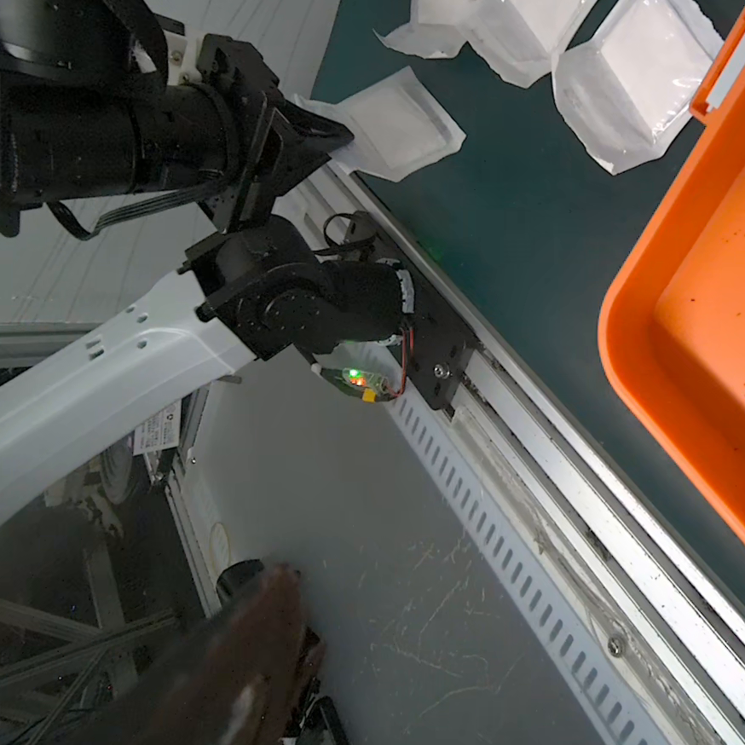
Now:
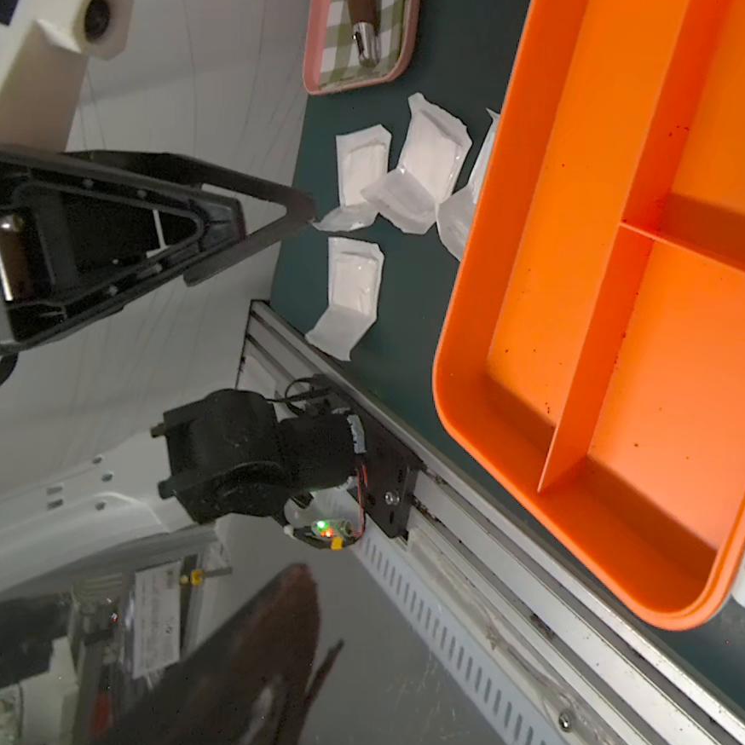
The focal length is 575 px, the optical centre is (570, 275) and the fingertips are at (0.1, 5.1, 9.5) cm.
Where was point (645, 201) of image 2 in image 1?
out of view
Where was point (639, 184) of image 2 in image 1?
out of view
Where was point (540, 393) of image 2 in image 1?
[738, 369]
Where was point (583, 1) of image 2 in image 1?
out of view
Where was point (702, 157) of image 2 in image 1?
out of view
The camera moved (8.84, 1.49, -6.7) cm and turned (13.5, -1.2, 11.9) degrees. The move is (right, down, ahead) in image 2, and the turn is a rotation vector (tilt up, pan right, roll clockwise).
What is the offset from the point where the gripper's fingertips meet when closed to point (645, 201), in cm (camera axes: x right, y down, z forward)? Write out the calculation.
In image 1: out of view, so can't triangulate
Depth ≈ 22.0 cm
Right of the camera ≈ 2.9 cm
Down from the camera ≈ -2.6 cm
Offset = (right, down, depth) − fingertips = (2.9, -2.6, 22.0) − (0.1, 5.1, 9.5) = (2.8, -7.7, 12.5) cm
Between the fingers? no
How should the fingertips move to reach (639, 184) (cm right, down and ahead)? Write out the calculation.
In image 1: out of view, so can't triangulate
Depth ≈ 21.6 cm
Right of the camera ≈ 2.6 cm
Down from the camera ≈ -3.2 cm
Offset = (right, down, depth) − fingertips = (2.6, -3.2, 21.6) − (0.1, 5.1, 9.5) = (2.5, -8.3, 12.1) cm
Between the fingers? no
